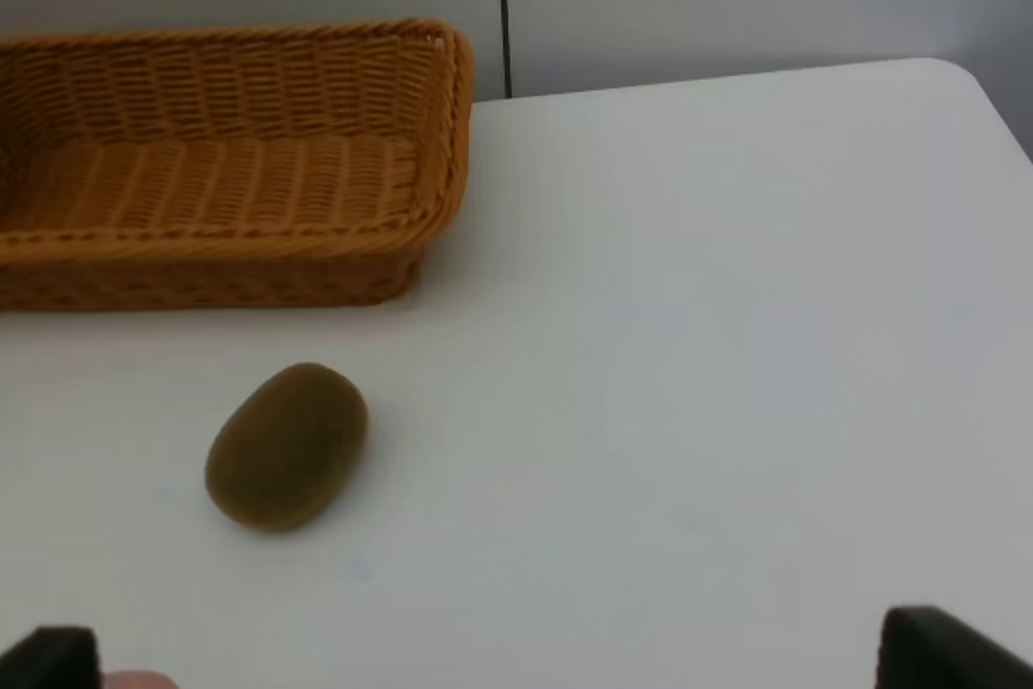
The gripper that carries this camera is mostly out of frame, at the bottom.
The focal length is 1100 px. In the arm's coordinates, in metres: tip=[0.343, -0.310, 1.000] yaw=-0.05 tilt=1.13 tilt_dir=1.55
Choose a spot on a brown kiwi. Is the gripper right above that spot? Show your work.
Brown kiwi: pixel (284, 447)
Going straight down, the gripper lands: below the picture
Gap right in the picture ≈ -0.077 m
Gap up in the picture ≈ 0.229 m
Picture right, in the arm's axes = (cos(yaw), sin(yaw)) = (cos(-0.05), sin(-0.05)) = (0.999, -0.050)
Picture up, in the arm's axes = (-sin(yaw), cos(yaw)) = (0.050, 0.999)
Move = gap right * picture right + gap up * picture up = -0.077 * (0.999, -0.050) + 0.229 * (0.050, 0.999) = (-0.065, 0.233) m
Goal = tip + move = (0.343, -0.310) + (-0.065, 0.233) = (0.278, -0.077) m
Distance to move = sqrt((-0.065)^2 + 0.233^2) = 0.242 m
Lined up (within 0.02 m)? 0.242 >= 0.02, so no
